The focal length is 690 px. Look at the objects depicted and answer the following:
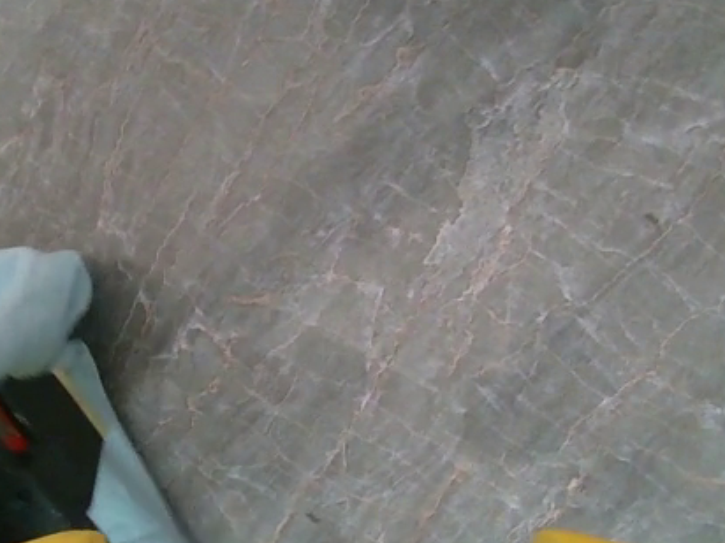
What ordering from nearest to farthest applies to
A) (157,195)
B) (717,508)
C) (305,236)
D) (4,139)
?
(717,508), (305,236), (157,195), (4,139)

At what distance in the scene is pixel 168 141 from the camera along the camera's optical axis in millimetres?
333

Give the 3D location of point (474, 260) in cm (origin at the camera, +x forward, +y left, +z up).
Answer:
(28.9, -4.6, 0.4)

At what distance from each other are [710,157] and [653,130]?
2.2 centimetres

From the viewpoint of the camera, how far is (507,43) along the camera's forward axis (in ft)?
0.962

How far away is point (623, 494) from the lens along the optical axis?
266 mm

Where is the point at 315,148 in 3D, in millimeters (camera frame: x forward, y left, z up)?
(312, 21, 55)

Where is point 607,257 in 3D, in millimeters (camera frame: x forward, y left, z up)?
(276, -95, 5)

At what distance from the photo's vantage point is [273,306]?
0.311 metres

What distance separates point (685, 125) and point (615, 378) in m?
0.100

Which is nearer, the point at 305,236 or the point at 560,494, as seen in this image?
the point at 560,494

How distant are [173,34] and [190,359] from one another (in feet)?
0.524

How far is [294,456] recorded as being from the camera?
30.2 centimetres

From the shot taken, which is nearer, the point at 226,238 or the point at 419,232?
the point at 419,232

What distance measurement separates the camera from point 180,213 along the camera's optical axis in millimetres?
327

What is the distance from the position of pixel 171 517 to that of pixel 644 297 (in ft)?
0.749

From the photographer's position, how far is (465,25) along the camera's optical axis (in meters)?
0.299

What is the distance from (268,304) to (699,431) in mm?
181

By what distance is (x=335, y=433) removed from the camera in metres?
0.298

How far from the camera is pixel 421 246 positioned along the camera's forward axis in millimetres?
295

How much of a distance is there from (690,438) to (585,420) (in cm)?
3.7

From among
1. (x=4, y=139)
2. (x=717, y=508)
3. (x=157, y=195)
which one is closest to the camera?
(x=717, y=508)

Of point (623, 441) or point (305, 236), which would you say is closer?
point (623, 441)
